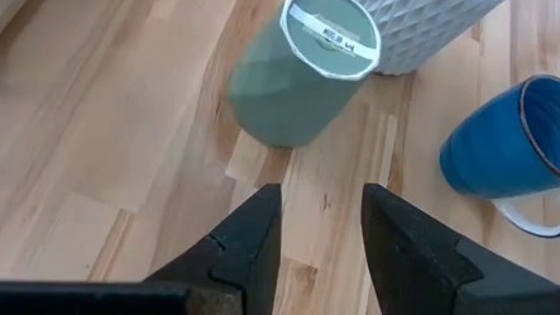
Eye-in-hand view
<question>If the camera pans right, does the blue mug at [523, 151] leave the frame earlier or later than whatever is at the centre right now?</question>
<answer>later</answer>
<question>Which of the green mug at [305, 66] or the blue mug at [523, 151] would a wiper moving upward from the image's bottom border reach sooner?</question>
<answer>the blue mug</answer>
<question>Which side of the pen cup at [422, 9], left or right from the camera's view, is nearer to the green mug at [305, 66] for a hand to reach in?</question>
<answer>left</answer>
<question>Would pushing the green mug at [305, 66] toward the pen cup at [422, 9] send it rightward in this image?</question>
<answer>yes</answer>
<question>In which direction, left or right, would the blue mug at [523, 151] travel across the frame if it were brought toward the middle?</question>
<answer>left</answer>
